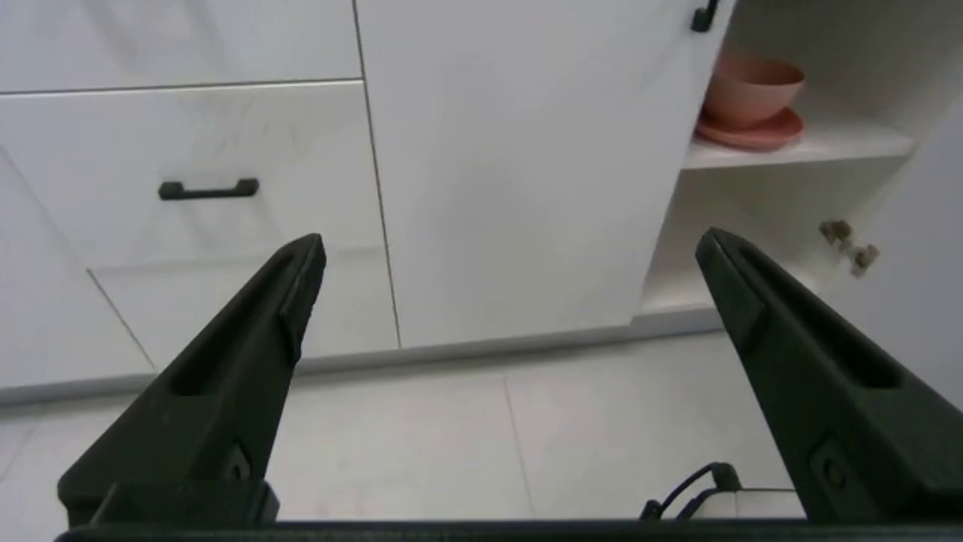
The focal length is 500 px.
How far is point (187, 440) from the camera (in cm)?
7.0
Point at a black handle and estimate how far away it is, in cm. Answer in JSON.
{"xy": [172, 190], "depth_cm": 53.8}
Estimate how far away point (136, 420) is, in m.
0.073
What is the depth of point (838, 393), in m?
0.080
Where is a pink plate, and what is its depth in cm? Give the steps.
Location: (768, 136)
Edges: (700, 135), (802, 127)
Size in pixels = √((802 − 700)² + (135 − 127)²) = 102 px
Actual size ≈ 14.9 cm
Depth = focal length × actual size ÷ size in pixels = 500 × 14.9 ÷ 102 = 73.0 cm
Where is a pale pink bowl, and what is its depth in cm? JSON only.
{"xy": [744, 100], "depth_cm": 67.5}
